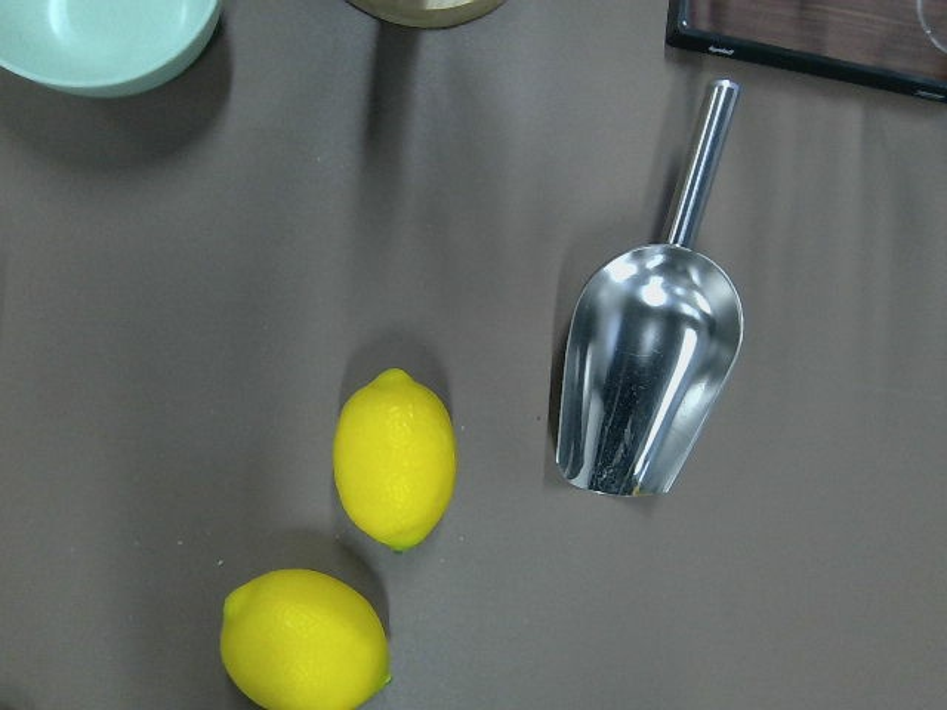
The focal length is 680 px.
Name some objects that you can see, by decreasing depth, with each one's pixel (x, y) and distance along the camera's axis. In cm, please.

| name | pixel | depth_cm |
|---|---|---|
| brown wooden tray | [879, 43] | 44.0 |
| metal scoop | [654, 339] | 38.9 |
| mint green bowl | [88, 48] | 37.1 |
| yellow lemon | [394, 453] | 33.2 |
| yellow lemon | [292, 639] | 32.4 |

